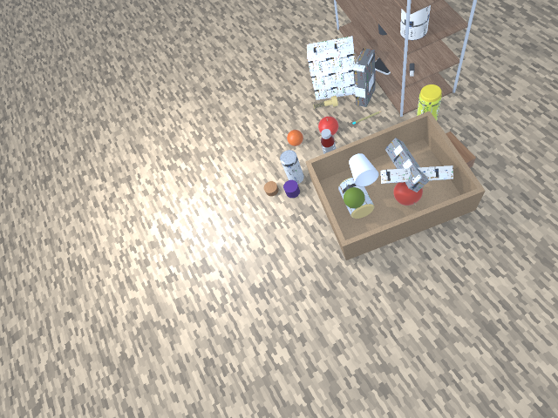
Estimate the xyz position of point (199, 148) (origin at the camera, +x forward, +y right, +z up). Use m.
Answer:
(1.468, -0.302, 0.229)

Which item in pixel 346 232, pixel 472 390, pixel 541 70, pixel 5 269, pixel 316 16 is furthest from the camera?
pixel 316 16

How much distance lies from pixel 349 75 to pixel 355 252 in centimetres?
62.0

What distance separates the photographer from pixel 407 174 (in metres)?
1.08

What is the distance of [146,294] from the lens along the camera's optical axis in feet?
4.10

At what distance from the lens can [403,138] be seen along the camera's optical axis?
1.22 meters

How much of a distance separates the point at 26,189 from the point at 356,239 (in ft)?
4.48

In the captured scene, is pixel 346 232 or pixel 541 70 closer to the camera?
pixel 346 232

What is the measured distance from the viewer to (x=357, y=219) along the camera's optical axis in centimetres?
119.1

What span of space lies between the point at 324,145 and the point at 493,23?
2.615ft

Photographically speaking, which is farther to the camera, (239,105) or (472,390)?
(239,105)

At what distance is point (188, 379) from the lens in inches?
43.41

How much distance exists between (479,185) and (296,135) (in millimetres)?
585

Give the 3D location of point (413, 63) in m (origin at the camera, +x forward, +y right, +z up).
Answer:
(1.233, 0.428, 0.464)

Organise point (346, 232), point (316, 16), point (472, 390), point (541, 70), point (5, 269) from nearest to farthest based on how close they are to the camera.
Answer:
point (472, 390) → point (346, 232) → point (541, 70) → point (5, 269) → point (316, 16)

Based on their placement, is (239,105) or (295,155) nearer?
(295,155)

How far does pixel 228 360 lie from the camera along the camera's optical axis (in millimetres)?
1099

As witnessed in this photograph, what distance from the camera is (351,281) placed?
111.5 cm

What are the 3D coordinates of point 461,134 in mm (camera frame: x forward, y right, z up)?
(1237, 583, 238)

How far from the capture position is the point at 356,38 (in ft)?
4.98

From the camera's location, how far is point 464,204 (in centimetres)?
105.3

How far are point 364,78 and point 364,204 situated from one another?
424mm

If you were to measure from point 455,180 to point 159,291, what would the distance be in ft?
3.19
